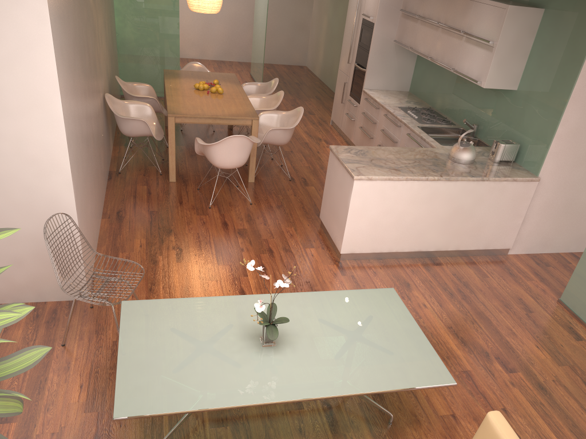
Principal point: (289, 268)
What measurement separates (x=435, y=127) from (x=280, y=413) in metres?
4.15

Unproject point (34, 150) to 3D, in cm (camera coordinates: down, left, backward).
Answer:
(-77, 167, -330)

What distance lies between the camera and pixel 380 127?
669 cm

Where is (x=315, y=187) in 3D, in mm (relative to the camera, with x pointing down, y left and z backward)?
(-1022, -331, -6344)

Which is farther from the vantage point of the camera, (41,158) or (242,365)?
(41,158)

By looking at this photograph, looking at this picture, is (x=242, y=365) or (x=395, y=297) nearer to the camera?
(x=242, y=365)

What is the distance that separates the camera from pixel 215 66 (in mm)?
11294

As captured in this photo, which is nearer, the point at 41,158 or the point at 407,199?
the point at 41,158

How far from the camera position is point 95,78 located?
16.5 ft

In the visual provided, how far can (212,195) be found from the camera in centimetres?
584

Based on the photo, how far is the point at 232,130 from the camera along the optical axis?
25.6 ft

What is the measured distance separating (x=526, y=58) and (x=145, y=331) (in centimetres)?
450

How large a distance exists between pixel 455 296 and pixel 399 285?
51 cm

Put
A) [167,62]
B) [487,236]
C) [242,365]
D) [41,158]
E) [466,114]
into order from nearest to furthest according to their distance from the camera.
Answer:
1. [242,365]
2. [41,158]
3. [487,236]
4. [466,114]
5. [167,62]

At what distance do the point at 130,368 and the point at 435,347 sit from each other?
239cm

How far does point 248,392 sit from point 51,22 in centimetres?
243

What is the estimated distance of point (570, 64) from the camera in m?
4.47

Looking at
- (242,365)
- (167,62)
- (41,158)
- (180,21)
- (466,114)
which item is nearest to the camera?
(242,365)

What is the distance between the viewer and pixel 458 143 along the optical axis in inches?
194

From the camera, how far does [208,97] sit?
20.6ft

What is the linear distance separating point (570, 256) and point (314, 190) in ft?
9.80

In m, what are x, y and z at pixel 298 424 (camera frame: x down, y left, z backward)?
(1.00, -0.06, -3.22)

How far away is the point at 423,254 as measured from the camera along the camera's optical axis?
16.9 ft
